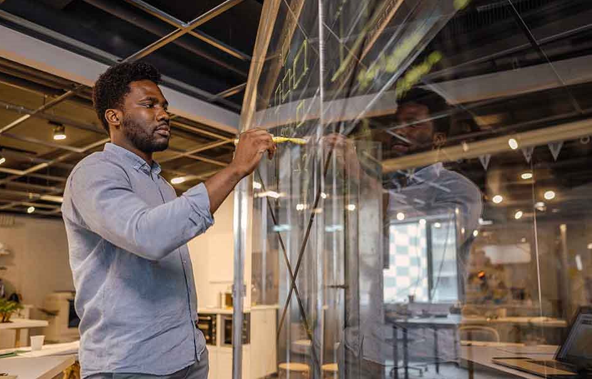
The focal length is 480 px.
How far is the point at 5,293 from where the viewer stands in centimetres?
1090

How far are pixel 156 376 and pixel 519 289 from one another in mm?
8712

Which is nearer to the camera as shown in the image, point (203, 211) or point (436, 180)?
point (203, 211)

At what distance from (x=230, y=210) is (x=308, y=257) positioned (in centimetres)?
560

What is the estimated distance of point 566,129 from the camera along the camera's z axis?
246 inches

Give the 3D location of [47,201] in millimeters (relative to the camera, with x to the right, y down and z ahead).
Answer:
(-5147, 251, 10085)

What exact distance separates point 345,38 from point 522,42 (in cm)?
331

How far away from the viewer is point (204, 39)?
3.74 m

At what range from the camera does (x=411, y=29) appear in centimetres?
241

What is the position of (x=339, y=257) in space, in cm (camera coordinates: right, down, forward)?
(15, 23, 160)

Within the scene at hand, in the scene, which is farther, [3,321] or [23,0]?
[3,321]

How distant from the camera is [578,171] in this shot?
314 inches

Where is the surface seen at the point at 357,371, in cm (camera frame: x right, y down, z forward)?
(26, 77, 199)

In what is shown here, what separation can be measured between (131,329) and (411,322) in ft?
17.7

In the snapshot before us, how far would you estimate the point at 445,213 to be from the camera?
6274 mm

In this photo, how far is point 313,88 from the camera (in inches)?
49.8

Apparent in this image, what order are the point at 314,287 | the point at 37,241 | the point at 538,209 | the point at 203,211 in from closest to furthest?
1. the point at 203,211
2. the point at 314,287
3. the point at 538,209
4. the point at 37,241

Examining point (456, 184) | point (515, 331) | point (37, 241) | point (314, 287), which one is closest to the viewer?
point (314, 287)

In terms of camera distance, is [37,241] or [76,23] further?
[37,241]

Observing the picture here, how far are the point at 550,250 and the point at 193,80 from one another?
7.19m

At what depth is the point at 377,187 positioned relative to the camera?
8.52 ft

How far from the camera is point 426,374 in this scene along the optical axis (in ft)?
18.1

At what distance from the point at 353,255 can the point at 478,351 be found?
2.00ft
